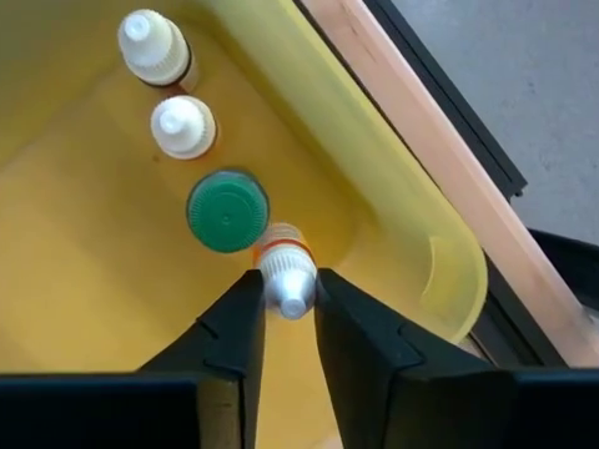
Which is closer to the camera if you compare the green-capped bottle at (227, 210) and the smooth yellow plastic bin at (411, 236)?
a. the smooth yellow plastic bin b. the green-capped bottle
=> b.
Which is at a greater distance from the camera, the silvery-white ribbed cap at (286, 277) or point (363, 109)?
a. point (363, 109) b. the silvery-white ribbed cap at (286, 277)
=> b.
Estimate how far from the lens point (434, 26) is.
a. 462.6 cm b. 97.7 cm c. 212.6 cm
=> b.
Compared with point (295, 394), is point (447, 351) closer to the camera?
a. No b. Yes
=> b.
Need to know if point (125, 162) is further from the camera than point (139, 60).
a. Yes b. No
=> a.
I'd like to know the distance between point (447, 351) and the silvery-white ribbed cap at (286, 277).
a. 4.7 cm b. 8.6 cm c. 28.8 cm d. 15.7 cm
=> a.
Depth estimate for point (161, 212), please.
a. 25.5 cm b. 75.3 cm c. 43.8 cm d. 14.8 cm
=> d.
